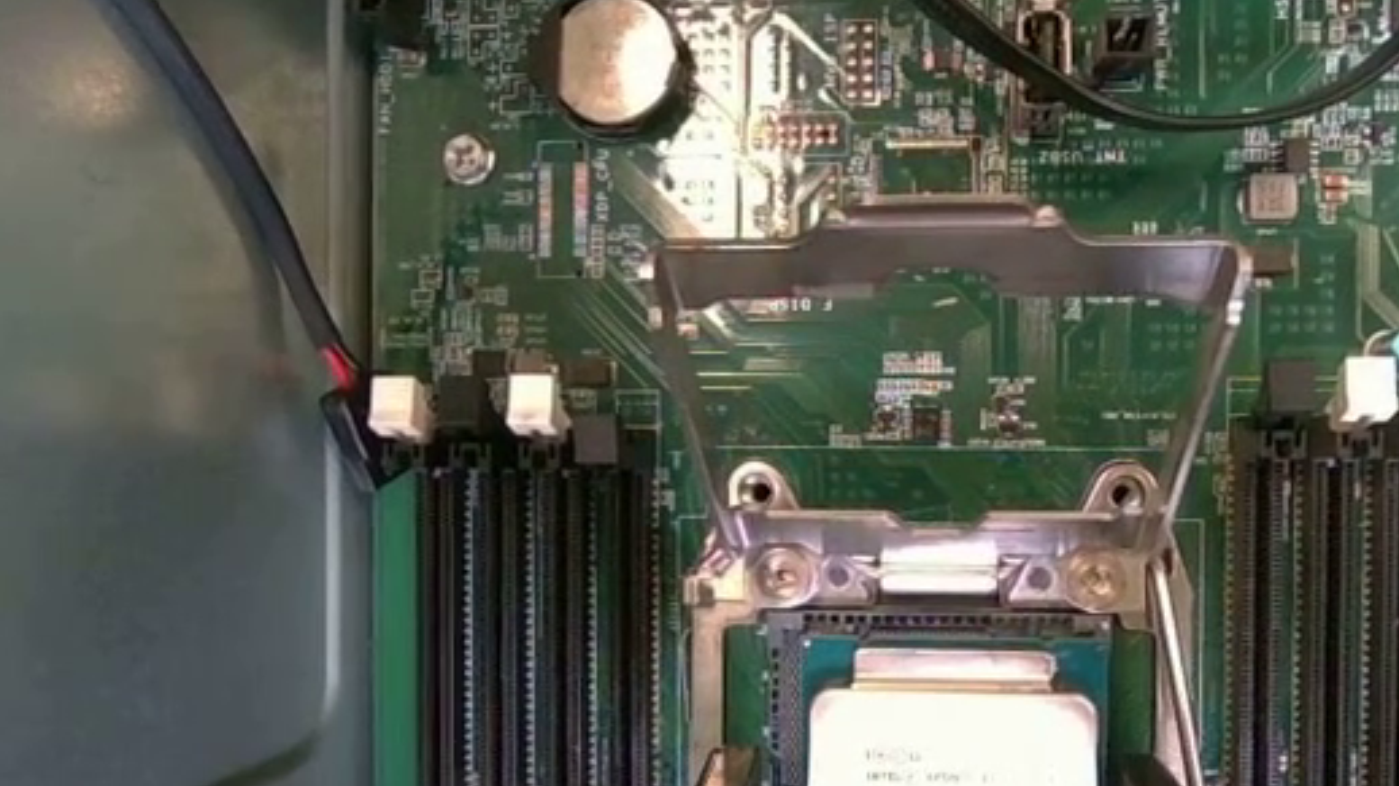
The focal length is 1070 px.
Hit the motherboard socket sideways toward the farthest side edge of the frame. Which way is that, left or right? Left.
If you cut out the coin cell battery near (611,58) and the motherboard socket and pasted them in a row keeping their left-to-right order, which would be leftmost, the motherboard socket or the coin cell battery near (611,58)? The coin cell battery.
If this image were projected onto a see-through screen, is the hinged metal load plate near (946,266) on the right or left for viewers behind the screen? Left.
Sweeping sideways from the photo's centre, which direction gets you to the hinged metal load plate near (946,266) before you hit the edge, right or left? Right.
